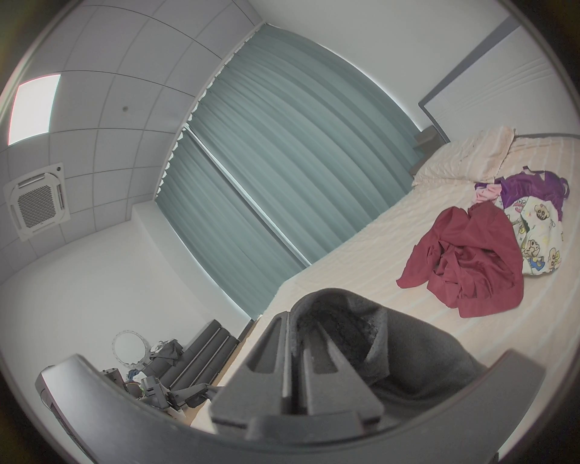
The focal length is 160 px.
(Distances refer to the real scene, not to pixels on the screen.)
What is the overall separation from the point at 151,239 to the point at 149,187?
911 millimetres

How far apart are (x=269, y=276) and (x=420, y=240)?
72.72 inches

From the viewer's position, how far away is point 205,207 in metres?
2.030

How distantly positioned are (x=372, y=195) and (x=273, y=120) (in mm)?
1265

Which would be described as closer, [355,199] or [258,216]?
[355,199]

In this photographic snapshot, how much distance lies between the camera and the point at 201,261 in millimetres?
2419

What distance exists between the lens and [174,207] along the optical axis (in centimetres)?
226.1

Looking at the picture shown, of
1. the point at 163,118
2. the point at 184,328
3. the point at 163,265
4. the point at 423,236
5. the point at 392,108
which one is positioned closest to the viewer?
the point at 423,236

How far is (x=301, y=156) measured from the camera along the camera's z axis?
145.3 cm

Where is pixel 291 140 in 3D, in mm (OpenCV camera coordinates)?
(25, -912, 1427)

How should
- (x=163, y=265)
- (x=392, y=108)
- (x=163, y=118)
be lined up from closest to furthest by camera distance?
(x=392, y=108) < (x=163, y=118) < (x=163, y=265)

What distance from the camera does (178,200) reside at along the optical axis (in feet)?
7.132

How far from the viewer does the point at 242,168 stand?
167.8 cm

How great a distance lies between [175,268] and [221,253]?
82.7 cm

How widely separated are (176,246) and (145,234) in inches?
23.36

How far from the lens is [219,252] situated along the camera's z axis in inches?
87.07

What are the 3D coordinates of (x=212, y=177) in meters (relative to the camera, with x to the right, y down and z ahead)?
(-1.000, -0.711, 1.841)

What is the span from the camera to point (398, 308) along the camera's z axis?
0.389 meters

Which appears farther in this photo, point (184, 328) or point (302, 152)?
point (184, 328)

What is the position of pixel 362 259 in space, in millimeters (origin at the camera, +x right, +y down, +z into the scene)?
(408, 150, 811)

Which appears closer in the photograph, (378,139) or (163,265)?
(378,139)

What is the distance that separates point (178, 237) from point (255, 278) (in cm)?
161.2

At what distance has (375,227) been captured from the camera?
3.328 ft
